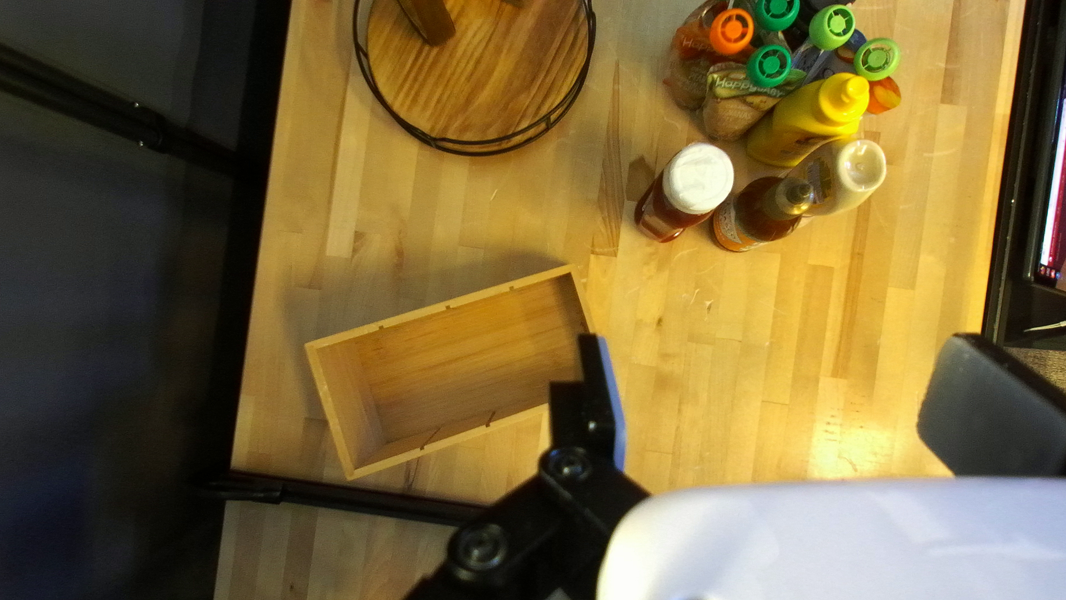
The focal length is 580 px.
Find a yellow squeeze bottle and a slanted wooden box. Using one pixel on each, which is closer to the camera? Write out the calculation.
Yellow squeeze bottle: at (816, 115), depth ≈ 48.7 cm
Slanted wooden box: at (435, 374), depth ≈ 61.4 cm
Depths: 48.7 < 61.4
Closer: yellow squeeze bottle
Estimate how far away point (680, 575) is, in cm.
6.9
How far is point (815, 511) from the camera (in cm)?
7.6
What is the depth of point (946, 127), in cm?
60.4
